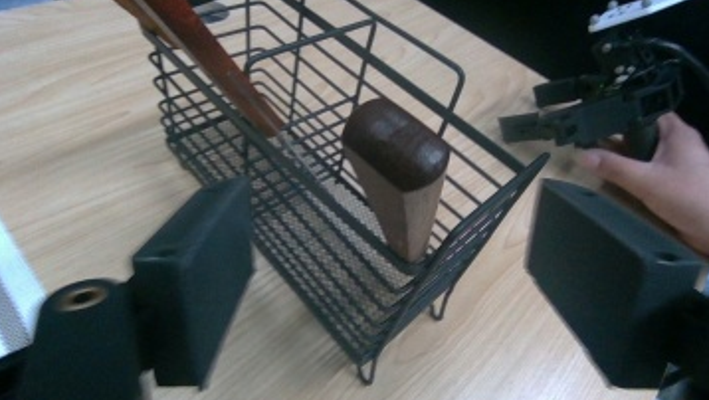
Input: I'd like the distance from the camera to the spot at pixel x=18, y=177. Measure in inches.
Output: about 11.4 in
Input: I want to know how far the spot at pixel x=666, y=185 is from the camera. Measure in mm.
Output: about 334 mm
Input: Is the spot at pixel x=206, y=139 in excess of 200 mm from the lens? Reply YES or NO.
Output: YES
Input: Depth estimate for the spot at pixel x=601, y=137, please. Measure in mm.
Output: about 341 mm
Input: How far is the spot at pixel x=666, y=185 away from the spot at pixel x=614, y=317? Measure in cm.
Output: about 32.9 cm
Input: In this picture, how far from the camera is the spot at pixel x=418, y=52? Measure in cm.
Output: about 47.3 cm
